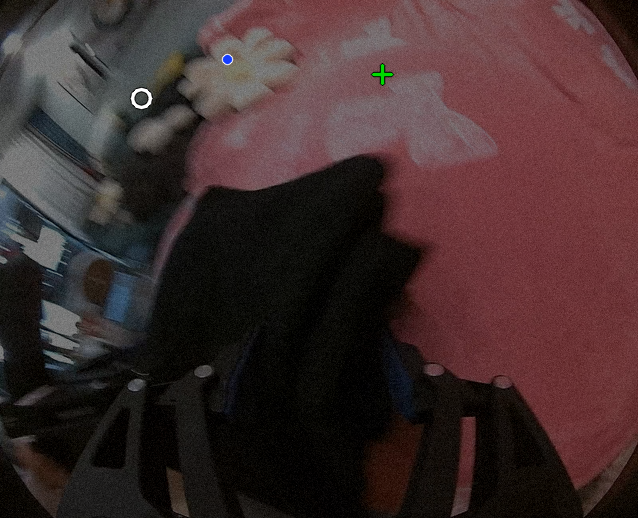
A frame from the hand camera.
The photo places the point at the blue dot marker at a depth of 776 mm.
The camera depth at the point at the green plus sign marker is 411 mm.
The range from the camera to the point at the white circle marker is 1010 mm.
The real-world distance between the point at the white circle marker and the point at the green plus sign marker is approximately 1559 mm.
